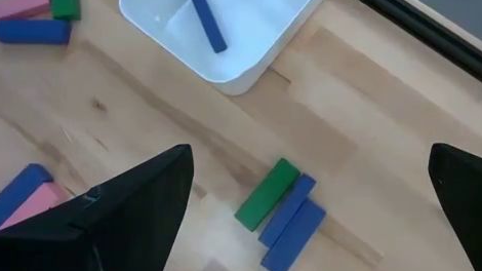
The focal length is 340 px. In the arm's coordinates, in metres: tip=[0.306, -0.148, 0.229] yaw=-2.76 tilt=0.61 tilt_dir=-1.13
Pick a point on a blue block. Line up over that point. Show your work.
Blue block: pixel (306, 183)
Where the gripper would land: (308, 180)
Error right in the image: about -0.003 m
Error up in the image: about -0.002 m
Image right, in the arm's axes = (cos(yaw), sin(yaw)) = (cos(-2.76), sin(-2.76)) = (-0.928, -0.372)
Image up, in the arm's axes = (-sin(yaw), cos(yaw)) = (0.372, -0.928)
Move = error right * image right + error up * image up = -0.003 * (-0.928, -0.372) + (-0.002) * (0.372, -0.928) = (0.002, 0.003) m
New position = tip + move = (0.306, -0.148) + (0.002, 0.003) = (0.308, -0.145) m
Length of the move = sqrt(0.002^2 + 0.003^2) = 0.004 m
Already lined up (within 0.02 m)? 0.004 < 0.02, so yes
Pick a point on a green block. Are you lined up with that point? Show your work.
Green block: pixel (260, 202)
Where the gripper would land: (308, 180)
Error right in the image: about -0.047 m
Error up in the image: about -0.021 m
Image right, in the arm's axes = (cos(yaw), sin(yaw)) = (cos(-2.76), sin(-2.76)) = (-0.928, -0.372)
Image up, in the arm's axes = (-sin(yaw), cos(yaw)) = (0.372, -0.928)
Move = error right * image right + error up * image up = -0.047 * (-0.928, -0.372) + (-0.021) * (0.372, -0.928) = (0.036, 0.037) m
New position = tip + move = (0.306, -0.148) + (0.036, 0.037) = (0.342, -0.111) m
Length of the move = sqrt(0.036^2 + 0.037^2) = 0.052 m
Lined up (within 0.02 m)? 0.052 >= 0.02, so no
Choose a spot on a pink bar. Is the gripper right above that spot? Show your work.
Pink bar: pixel (28, 4)
Where the gripper would land: (308, 180)
Error right in the image: about -0.312 m
Error up in the image: about 0.192 m
Image right, in the arm's axes = (cos(yaw), sin(yaw)) = (cos(-2.76), sin(-2.76)) = (-0.928, -0.372)
Image up, in the arm's axes = (-sin(yaw), cos(yaw)) = (0.372, -0.928)
Move = error right * image right + error up * image up = -0.312 * (-0.928, -0.372) + 0.192 * (0.372, -0.928) = (0.361, -0.062) m
New position = tip + move = (0.306, -0.148) + (0.361, -0.062) = (0.667, -0.210) m
Length of the move = sqrt(0.361^2 + (-0.062)^2) = 0.366 m
Lined up (within 0.02 m)? 0.366 >= 0.02, so no
